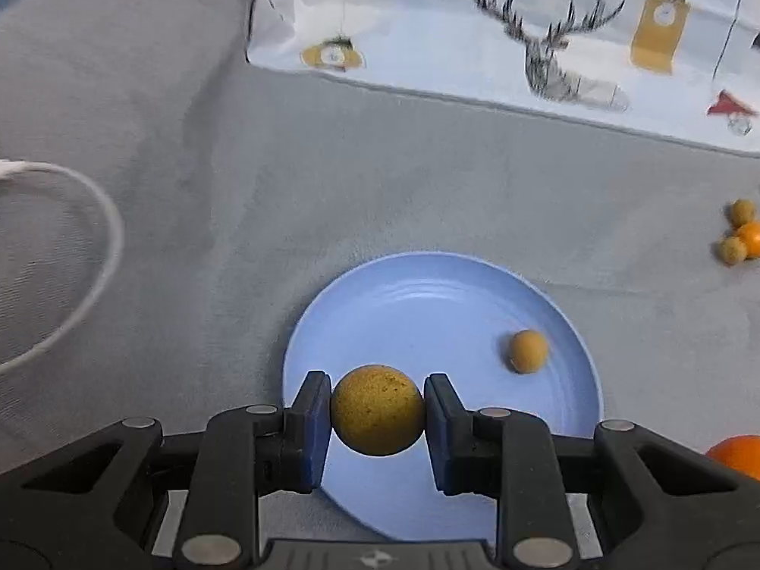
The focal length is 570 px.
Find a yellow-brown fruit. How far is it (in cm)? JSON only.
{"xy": [378, 411], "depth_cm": 12.5}
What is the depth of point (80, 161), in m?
0.247
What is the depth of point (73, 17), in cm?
28.1
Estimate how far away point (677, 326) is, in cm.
39.4
